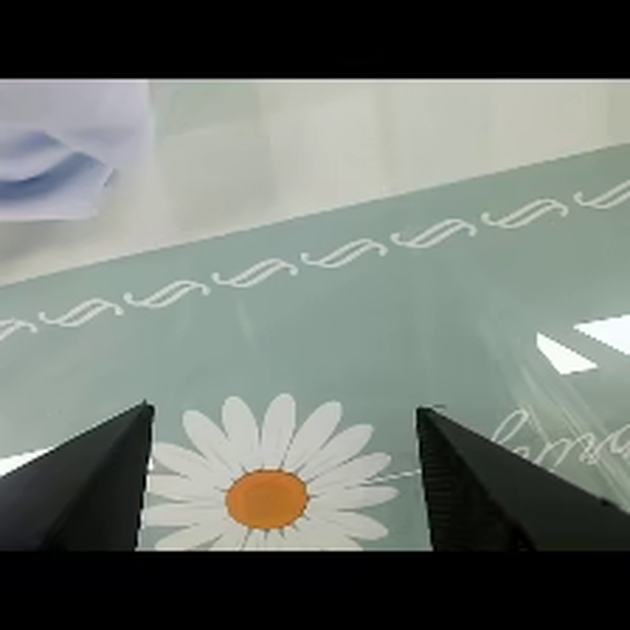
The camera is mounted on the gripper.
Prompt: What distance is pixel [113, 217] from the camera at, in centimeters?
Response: 25.2cm

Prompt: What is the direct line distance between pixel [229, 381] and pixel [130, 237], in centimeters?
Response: 7.4cm

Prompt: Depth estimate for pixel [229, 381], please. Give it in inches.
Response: 11.3in

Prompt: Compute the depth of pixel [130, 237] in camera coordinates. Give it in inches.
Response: 10.1in

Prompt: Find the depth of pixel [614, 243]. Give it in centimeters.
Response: 27.2cm

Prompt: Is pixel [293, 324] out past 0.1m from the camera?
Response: yes

